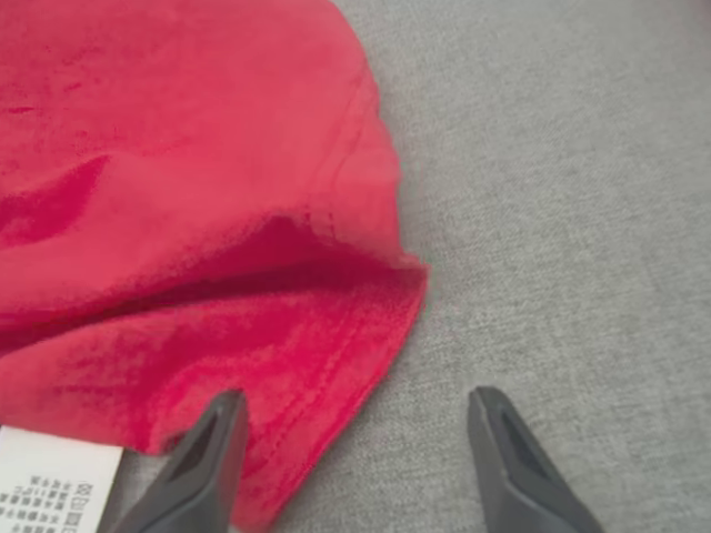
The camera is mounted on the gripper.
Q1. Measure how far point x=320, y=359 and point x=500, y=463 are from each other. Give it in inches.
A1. 2.1 inches

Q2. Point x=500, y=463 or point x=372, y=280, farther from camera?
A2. point x=372, y=280

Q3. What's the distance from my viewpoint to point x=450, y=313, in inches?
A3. 4.9 inches

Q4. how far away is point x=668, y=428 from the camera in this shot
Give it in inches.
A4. 3.8 inches

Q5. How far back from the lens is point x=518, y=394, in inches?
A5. 4.2 inches

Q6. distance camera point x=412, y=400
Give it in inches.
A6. 4.4 inches

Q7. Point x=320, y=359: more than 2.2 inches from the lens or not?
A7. yes

